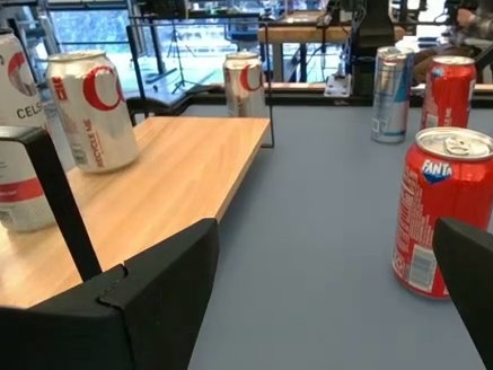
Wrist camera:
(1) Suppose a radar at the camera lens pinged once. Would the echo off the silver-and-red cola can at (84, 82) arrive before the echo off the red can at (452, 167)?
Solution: No
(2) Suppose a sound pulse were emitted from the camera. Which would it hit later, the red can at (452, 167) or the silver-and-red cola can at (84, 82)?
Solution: The silver-and-red cola can
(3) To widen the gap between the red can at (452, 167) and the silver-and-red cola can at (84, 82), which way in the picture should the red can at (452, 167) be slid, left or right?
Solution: Right
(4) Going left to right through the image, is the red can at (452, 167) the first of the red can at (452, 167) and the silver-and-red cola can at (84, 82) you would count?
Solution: No
